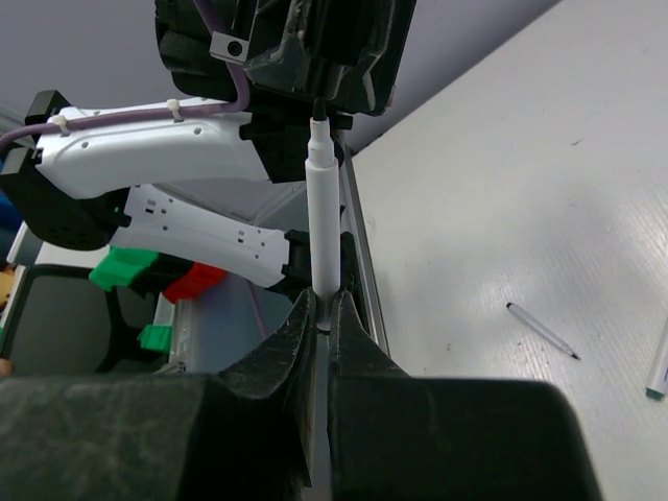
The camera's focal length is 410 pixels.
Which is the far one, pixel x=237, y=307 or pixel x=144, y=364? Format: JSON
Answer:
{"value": "pixel x=144, y=364"}
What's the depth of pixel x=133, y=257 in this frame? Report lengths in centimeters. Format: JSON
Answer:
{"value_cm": 78.1}
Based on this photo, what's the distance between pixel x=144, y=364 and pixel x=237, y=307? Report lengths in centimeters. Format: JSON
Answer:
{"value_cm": 82.8}
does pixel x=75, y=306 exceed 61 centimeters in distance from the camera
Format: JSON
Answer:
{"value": true}
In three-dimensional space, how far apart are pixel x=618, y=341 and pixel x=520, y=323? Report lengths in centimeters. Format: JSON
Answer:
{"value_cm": 9.3}
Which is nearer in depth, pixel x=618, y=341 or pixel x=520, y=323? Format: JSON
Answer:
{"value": "pixel x=618, y=341"}
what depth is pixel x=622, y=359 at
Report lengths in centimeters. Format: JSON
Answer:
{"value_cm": 37.4}
